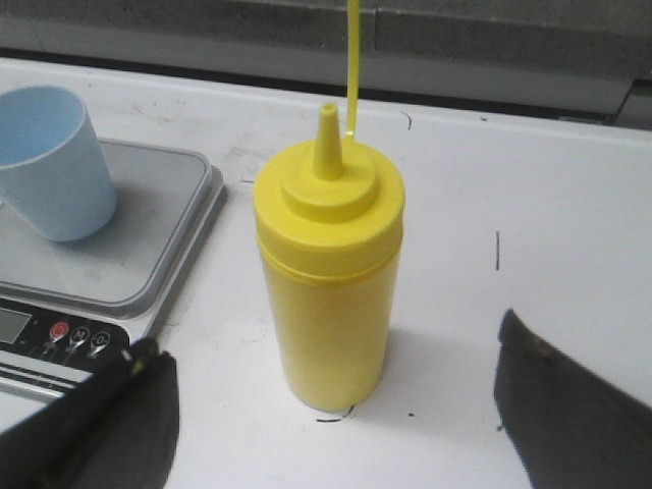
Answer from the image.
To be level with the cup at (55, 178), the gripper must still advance 19 cm.
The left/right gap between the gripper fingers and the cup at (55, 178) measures 16 cm to the left.
